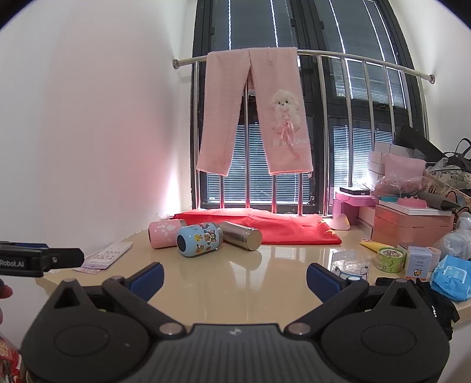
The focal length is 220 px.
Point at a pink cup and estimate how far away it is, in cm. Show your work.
Pixel: (162, 232)
Edge pixels: (166, 219), (170, 246)
Span in pixels = √((170 − 166)² + (246 − 219)²) = 27 px
Physical span ≈ 8.3 cm
Depth = focal length × physical span / span in pixels = 220 × 8.3 / 27 = 67.6 cm
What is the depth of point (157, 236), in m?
0.62
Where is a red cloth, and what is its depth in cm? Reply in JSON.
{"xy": [280, 229], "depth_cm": 80.2}
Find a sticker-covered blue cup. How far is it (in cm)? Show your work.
Pixel: (195, 239)
Edge pixels: (176, 244), (222, 234)
Span in pixels = √((222 − 176)² + (244 − 234)²) = 47 px
Physical span ≈ 13.1 cm
Depth = focal length × physical span / span in pixels = 220 × 13.1 / 47 = 61.3 cm
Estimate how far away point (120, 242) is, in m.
0.69
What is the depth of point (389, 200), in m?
0.58
